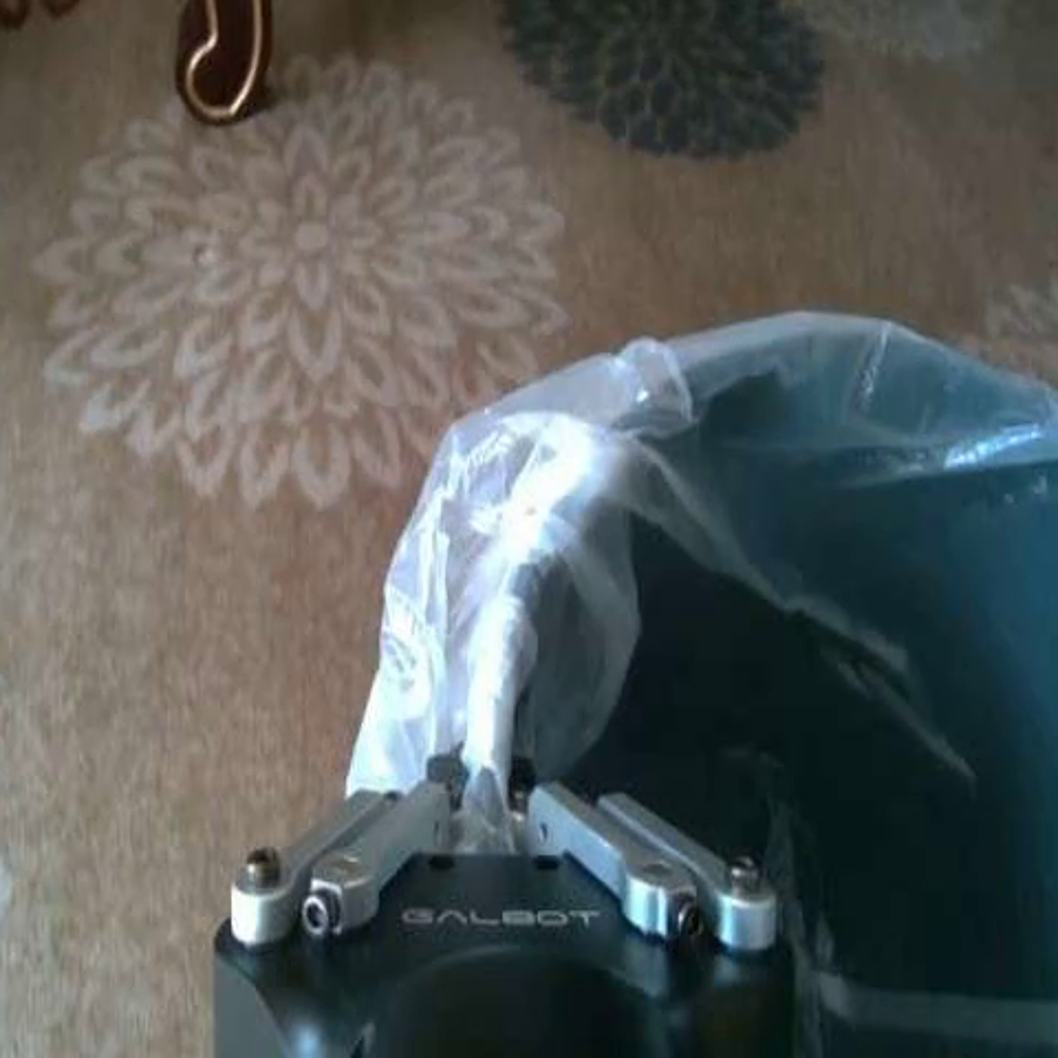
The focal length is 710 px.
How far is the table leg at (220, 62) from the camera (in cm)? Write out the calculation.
Physical size ≈ 8.3 cm
Endpoints: (177, 62), (267, 62)
Size in the image = 267 - 177 = 90 px
Depth = focal length · physical size / size in the image = 710 · 8.3 / 90 = 65.5 cm
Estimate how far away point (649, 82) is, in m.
0.762
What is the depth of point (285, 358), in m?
0.566
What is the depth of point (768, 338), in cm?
19.9
